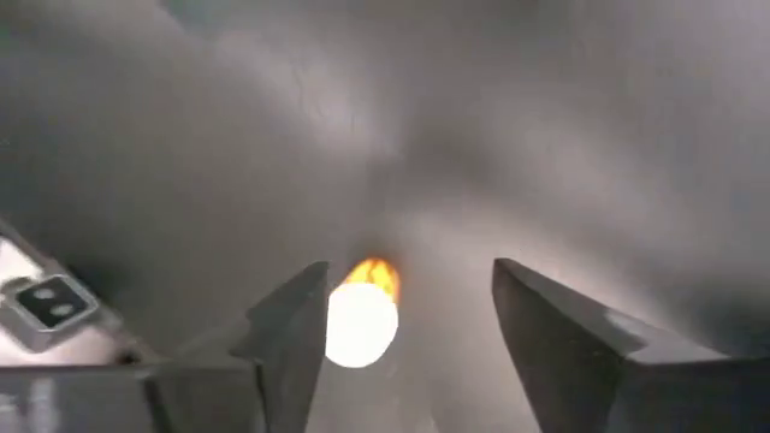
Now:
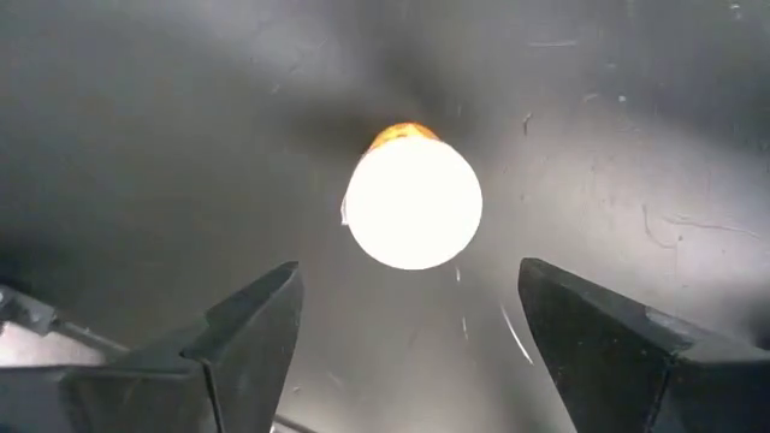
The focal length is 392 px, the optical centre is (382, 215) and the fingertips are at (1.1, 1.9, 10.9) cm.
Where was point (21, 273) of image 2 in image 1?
[103, 286]
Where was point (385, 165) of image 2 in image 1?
[351, 298]
